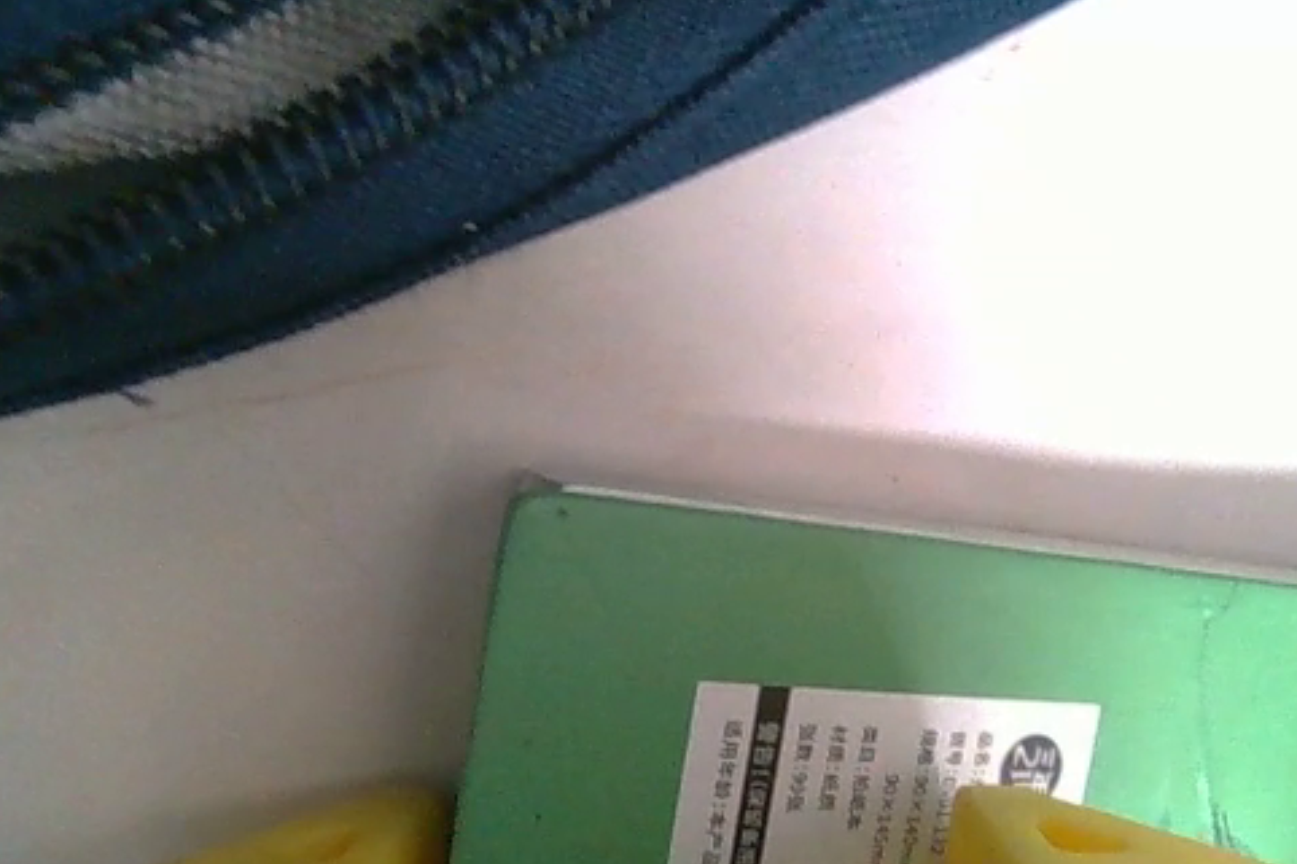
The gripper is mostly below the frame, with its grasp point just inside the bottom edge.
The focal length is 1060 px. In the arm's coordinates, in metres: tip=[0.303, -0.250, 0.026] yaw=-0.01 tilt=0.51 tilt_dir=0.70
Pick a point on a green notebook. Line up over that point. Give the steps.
Green notebook: pixel (738, 706)
Where the gripper would land: (700, 841)
Offset right in the picture ≈ 0.000 m
Offset up in the picture ≈ 0.016 m
Picture right, in the arm's axes = (cos(yaw), sin(yaw)) = (cos(-0.01), sin(-0.01)) = (1.000, -0.010)
Picture up, in the arm's axes = (-sin(yaw), cos(yaw)) = (0.010, 1.000)
Move = offset right × picture right + offset up × picture up = 0.000 × (1.000, -0.010) + 0.016 × (0.010, 1.000) = (0.000, 0.016) m
New position = tip + move = (0.303, -0.250) + (0.000, 0.016) = (0.303, -0.234) m
Distance to move = √(0.000² + 0.016²) = 0.016 m
Lined up before the move (within 0.02 m)? 0.016 < 0.02, so yes
